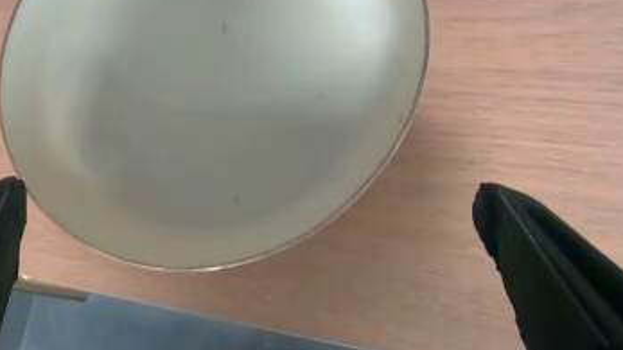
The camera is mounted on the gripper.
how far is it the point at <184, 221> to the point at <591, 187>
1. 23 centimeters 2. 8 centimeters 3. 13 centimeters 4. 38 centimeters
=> 3
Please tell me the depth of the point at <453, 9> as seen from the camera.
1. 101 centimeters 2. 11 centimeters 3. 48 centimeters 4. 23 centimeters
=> 4
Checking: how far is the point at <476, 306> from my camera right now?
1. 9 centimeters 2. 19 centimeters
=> 2
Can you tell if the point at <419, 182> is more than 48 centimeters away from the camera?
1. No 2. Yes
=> 1
